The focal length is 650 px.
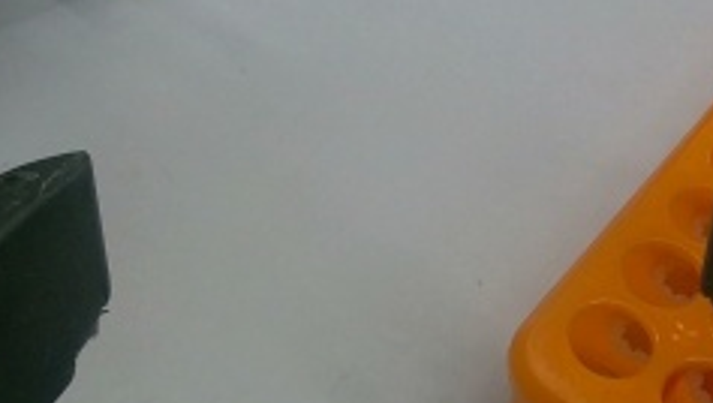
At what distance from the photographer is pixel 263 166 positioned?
0.265 meters

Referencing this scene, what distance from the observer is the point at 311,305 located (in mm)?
221

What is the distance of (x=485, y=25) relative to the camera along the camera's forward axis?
12.03 inches

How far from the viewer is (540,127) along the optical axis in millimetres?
259

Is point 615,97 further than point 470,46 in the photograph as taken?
No

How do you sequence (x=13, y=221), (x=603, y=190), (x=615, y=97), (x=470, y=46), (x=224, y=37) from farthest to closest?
(x=224, y=37), (x=470, y=46), (x=615, y=97), (x=603, y=190), (x=13, y=221)

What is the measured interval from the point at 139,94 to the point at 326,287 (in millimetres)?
146

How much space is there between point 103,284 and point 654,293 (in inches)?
4.97

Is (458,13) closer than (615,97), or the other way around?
(615,97)

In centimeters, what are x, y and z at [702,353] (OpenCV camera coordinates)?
(7.6, 3.3, 14.3)

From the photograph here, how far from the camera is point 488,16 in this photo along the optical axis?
1.016 feet

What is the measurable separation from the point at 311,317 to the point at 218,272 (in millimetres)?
41

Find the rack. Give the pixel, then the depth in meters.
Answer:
(651,350), 0.146 meters

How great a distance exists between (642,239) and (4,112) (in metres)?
0.286

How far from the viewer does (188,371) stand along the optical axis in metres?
0.211

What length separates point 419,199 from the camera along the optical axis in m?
0.244

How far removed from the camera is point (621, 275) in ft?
0.519

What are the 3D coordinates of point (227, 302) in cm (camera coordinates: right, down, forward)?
(-4.4, 3.5, 22.6)
